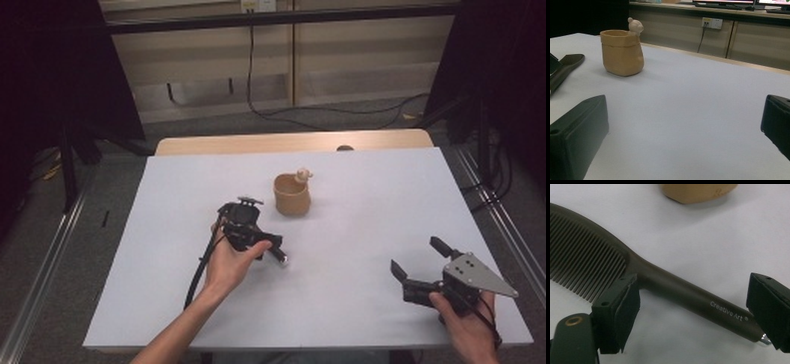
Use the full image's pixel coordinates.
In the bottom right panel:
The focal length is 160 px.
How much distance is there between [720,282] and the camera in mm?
140

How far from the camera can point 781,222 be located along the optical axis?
0.169 metres

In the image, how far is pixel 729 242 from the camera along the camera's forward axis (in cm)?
15.2

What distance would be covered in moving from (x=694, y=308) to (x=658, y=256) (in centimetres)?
5.3

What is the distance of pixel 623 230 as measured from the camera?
139mm

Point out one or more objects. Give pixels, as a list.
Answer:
- silver end cap [764, 339]

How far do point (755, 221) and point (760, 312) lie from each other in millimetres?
117

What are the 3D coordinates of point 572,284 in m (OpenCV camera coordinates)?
(-0.069, 0.008, 0.118)

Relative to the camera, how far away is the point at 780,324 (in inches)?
2.68

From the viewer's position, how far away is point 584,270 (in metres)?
0.120

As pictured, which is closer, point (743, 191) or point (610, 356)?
point (610, 356)

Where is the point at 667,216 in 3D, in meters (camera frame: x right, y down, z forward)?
(-0.002, -0.052, 0.149)

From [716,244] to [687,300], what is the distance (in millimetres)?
64

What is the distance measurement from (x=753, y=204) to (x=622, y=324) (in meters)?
0.175

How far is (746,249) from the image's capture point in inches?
6.01

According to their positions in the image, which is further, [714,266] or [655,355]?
[714,266]

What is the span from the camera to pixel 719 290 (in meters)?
0.137

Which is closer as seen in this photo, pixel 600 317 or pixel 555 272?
pixel 600 317
